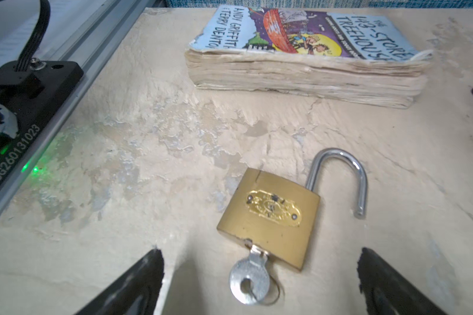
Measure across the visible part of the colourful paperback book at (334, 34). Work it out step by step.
Actual span ≈ 19.5 cm
Endpoints: (205, 27), (405, 38)
Span in pixels = √((405 − 205)² + (38 − 27)²) = 200 px
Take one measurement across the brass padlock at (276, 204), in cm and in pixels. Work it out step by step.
Actual span ≈ 5.1 cm
Endpoints: (247, 169), (308, 242)
Span in pixels = √((308 − 247)² + (242 − 169)²) = 95 px
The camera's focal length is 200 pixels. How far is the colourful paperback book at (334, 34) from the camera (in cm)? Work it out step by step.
Distance from the camera = focal length × actual span / span in pixels = 200 × 19.5 / 200 = 19.5 cm
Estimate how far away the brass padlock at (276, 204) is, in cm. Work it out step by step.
Distance from the camera = focal length × actual span / span in pixels = 200 × 5.1 / 95 = 10.7 cm
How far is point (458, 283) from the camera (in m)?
0.105
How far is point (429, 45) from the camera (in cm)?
23.9
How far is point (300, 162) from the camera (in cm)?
14.6
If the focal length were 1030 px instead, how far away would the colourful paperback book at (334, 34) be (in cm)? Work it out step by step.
Distance from the camera = focal length × actual span / span in pixels = 1030 × 19.5 / 200 = 100.4 cm
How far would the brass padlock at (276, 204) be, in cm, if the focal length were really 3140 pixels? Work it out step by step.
Distance from the camera = focal length × actual span / span in pixels = 3140 × 5.1 / 95 = 168.6 cm
